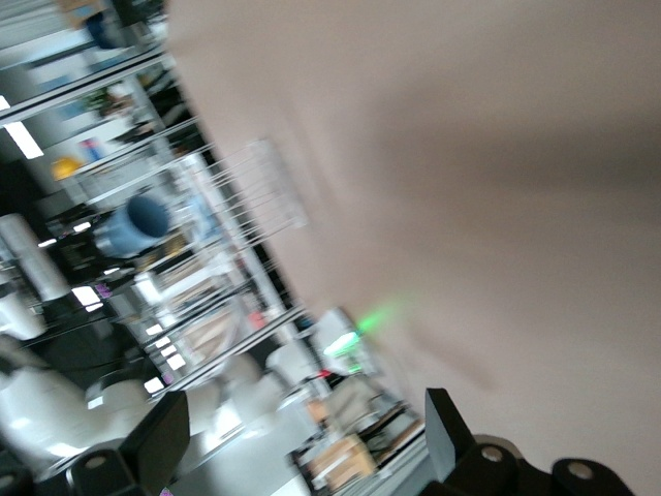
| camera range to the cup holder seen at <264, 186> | 1.137 meters |
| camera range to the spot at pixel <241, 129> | 1.094 meters |
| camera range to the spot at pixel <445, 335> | 0.640 meters |
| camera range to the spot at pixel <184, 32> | 1.097 meters |
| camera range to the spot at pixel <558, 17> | 0.248 meters |
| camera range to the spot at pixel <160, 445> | 0.125 meters |
